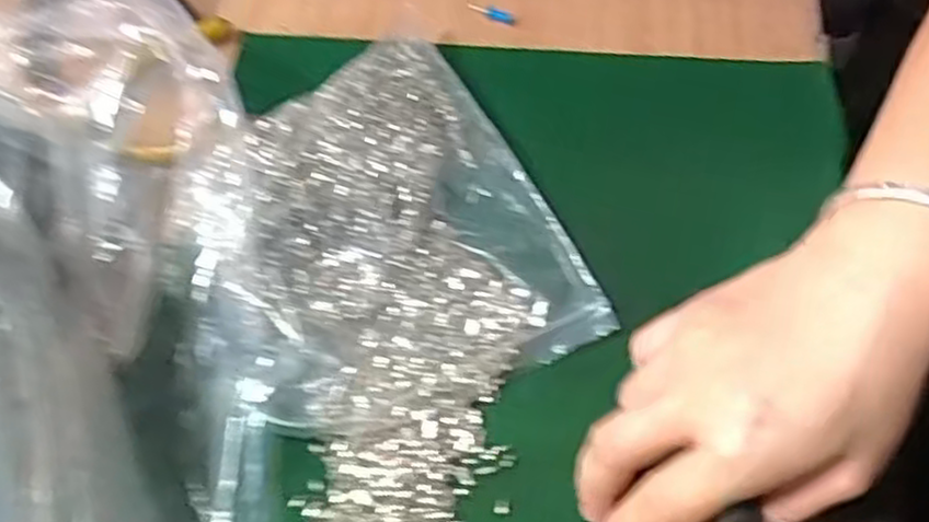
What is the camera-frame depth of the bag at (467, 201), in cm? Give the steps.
Edges: (299, 39), (299, 434)
Actual size across the view ~ 17.3 cm
Size in pixels = 434 - 39 = 395 px
Focal length ~ 810 px
Depth = focal length * actual size / size in pixels = 810 * 17.3 / 395 = 35.5 cm
